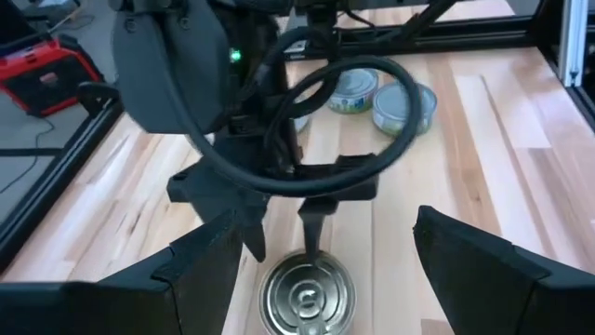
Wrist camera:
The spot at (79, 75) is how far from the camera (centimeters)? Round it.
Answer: 220
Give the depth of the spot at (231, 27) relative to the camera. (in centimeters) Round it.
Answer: 16
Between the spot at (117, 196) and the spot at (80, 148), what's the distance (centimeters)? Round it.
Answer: 13
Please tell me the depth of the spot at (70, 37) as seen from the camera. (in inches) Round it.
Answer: 84
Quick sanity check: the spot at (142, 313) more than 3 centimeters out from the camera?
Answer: Yes.
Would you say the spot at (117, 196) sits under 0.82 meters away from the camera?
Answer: Yes.
